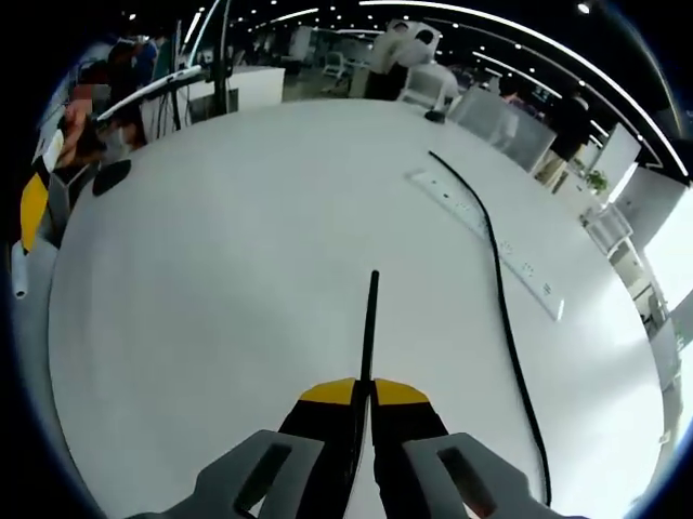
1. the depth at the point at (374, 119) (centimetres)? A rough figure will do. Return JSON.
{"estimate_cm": 48}
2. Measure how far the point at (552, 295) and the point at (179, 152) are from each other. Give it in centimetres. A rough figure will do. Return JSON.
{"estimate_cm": 63}
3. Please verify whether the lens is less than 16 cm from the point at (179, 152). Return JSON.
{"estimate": false}
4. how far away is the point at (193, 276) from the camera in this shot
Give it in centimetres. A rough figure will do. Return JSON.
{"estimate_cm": 16}
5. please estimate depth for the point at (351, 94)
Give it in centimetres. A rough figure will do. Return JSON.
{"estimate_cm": 327}
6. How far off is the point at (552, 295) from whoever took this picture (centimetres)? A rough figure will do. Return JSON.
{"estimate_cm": 24}
